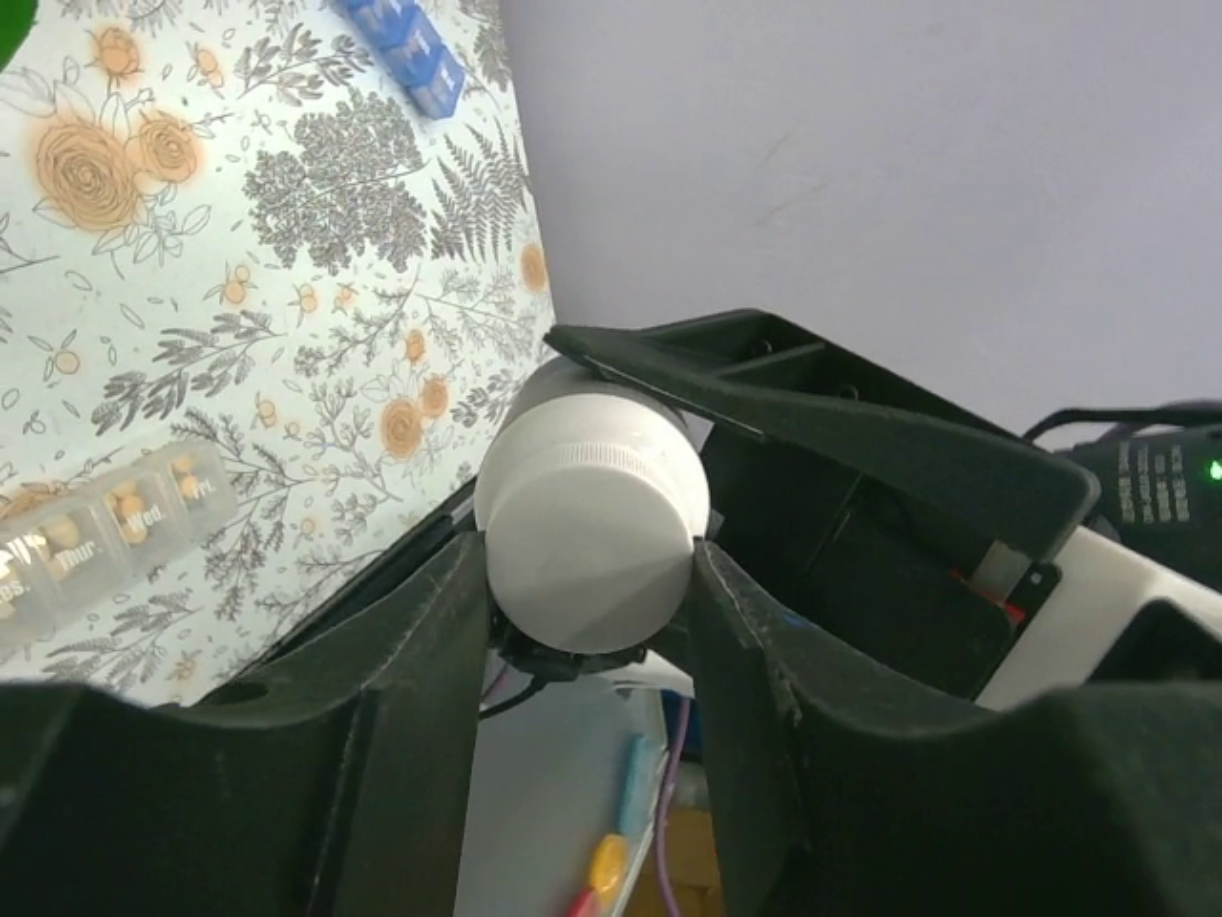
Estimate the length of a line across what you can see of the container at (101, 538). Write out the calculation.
Physical size: about 4.4 cm
Edge pixels: (76, 486), (125, 588)
Size in the image = sqrt((125 - 76)^2 + (588 - 486)^2) = 113 px
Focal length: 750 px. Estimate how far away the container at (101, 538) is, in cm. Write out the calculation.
Distance from the camera = focal length * physical size / size in the image = 750 * 4.4 / 113 = 29.2 cm
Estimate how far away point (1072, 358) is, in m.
0.56
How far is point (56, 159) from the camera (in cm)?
29.1
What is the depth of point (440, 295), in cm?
51.7
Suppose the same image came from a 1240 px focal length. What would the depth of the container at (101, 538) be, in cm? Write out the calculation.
Distance from the camera = focal length * physical size / size in the image = 1240 * 4.4 / 113 = 48.3 cm
